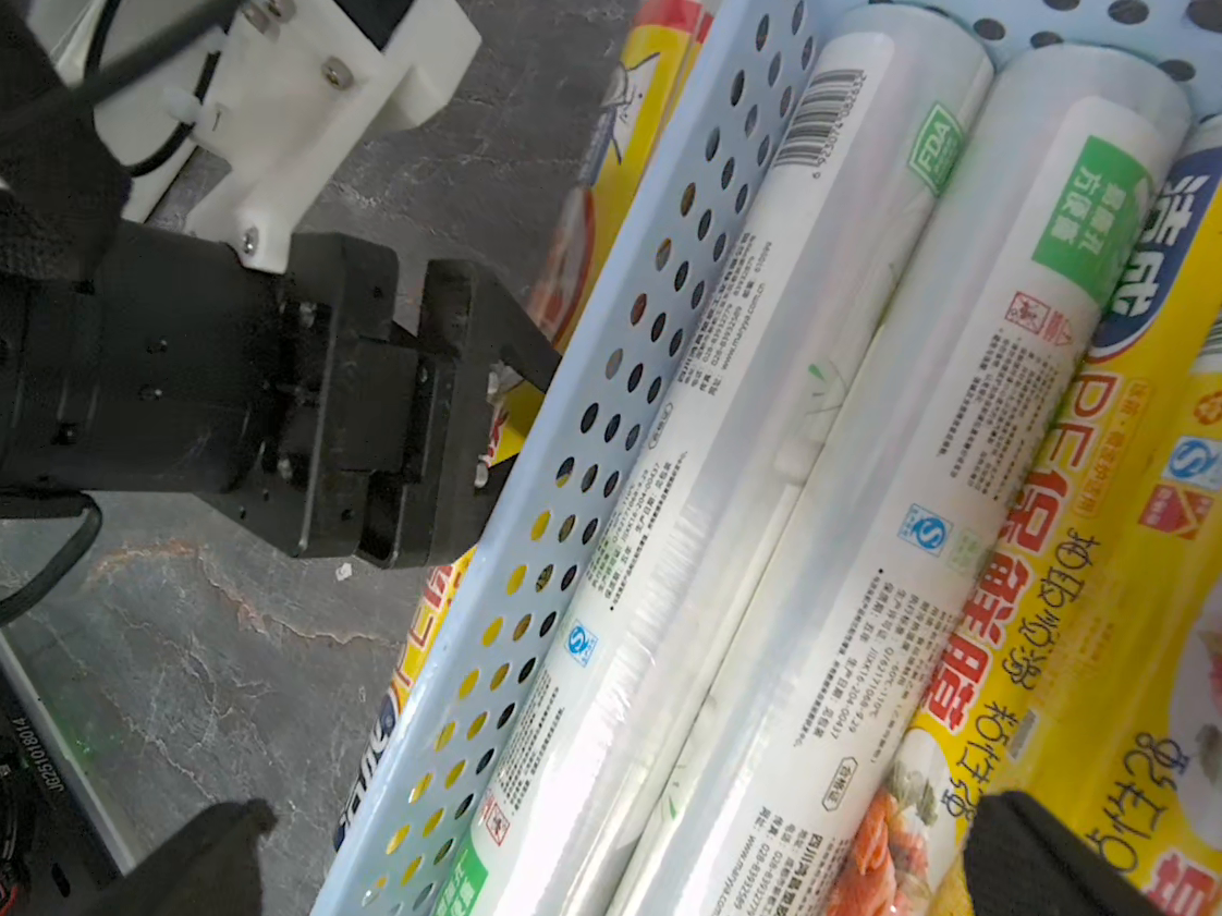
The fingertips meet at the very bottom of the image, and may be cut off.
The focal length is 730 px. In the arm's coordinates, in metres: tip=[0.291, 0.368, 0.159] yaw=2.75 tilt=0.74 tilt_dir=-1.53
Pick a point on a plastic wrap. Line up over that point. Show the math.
Plastic wrap: at (882, 546)
Going straight down, the gripper lands at: (753, 734)
Gap right in the image ≈ 0.034 m
Gap up in the image ≈ 0.044 m
Image right, in the arm's axes = (cos(yaw), sin(yaw)) = (cos(2.75), sin(2.75)) = (-0.924, 0.382)
Image up, in the arm's axes = (-sin(yaw), cos(yaw)) = (-0.382, -0.924)
Move = gap right × image right + gap up × image up = 0.034 × (-0.924, 0.382) + 0.044 × (-0.382, -0.924) = (-0.048, -0.028) m
New position = tip + move = (0.291, 0.368) + (-0.048, -0.028) = (0.243, 0.340) m
Length of the move = √((-0.048)² + (-0.028)²) = 0.056 m
Lined up before the move (within 0.02 m)? 0.056 ≥ 0.02, so no
